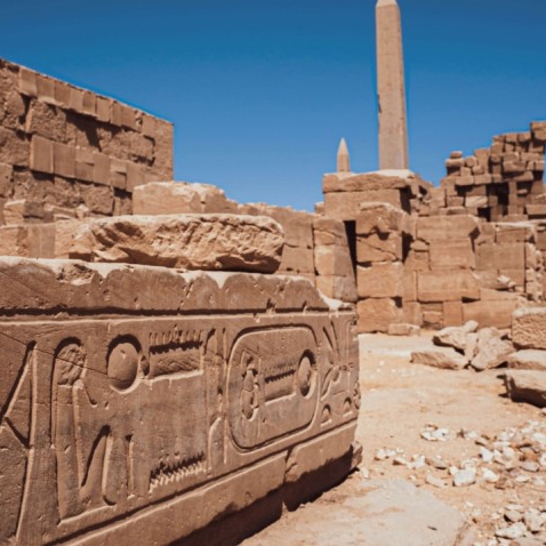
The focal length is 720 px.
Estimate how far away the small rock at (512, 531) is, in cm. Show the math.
Edge pixels: (496, 535), (525, 525)
Actual size ≈ 17.8 cm
Size in pixels = sqrt((525 - 496)^2 + (535 - 525)^2) = 31 px
Distance from the camera = focal length * actual size / size in pixels = 720 * 17.8 / 31 = 413.4 cm
